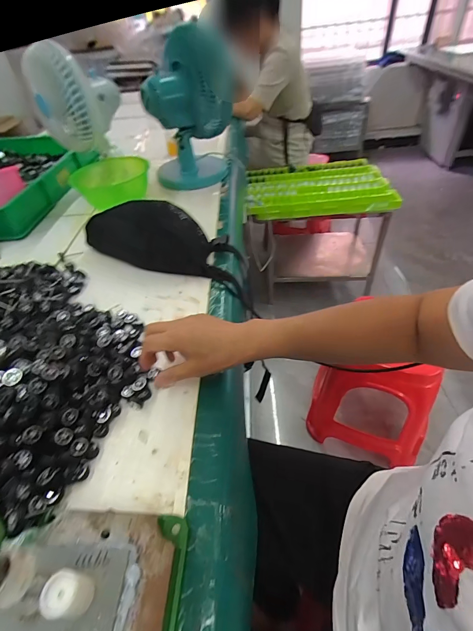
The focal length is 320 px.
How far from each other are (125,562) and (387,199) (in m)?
1.38

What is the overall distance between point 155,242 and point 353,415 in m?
1.02

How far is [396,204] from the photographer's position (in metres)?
1.28

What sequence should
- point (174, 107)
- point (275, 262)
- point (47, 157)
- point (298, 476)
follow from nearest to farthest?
point (298, 476) → point (174, 107) → point (47, 157) → point (275, 262)

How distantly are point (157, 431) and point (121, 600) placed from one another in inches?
6.08

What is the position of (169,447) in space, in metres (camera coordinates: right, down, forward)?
(-0.076, 0.150, 0.359)

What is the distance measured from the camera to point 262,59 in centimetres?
144.7

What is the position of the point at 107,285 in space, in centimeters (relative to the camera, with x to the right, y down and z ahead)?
(-23.4, -5.5, 57.6)

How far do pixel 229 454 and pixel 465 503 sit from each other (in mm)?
234

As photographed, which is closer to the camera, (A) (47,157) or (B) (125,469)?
(B) (125,469)

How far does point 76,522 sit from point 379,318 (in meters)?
0.36

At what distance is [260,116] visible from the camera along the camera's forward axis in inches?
57.09

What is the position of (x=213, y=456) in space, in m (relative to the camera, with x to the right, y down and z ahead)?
(-0.026, 0.155, 0.349)

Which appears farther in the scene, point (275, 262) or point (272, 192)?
point (275, 262)

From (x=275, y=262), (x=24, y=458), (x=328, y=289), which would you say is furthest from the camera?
(x=275, y=262)

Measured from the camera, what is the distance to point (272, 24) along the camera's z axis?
1.21 meters

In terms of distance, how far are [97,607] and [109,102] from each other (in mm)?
978

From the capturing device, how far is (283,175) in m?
1.51

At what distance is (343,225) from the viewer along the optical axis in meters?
1.76

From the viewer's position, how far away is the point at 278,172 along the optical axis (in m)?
1.54

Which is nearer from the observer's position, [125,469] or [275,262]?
[125,469]

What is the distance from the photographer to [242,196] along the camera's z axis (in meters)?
1.12

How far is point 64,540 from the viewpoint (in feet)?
0.91
